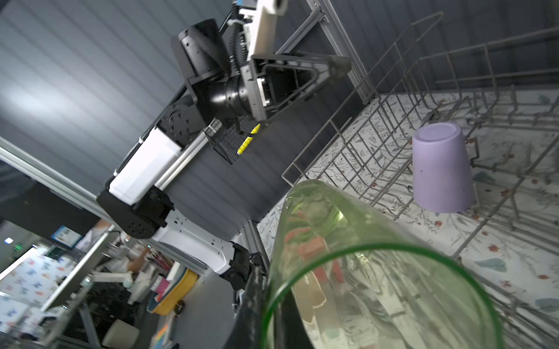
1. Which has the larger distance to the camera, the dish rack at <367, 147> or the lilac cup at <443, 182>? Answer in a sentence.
Comparing how far the dish rack at <367, 147> and the lilac cup at <443, 182> are from the camera, the farther is the dish rack.
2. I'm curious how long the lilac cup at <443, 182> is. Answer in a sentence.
The physical length of the lilac cup at <443, 182> comes to roughly 5.5 inches.
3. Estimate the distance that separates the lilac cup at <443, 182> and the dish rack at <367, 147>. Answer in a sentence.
The distance from the lilac cup at <443, 182> to the dish rack at <367, 147> is 11.9 inches.
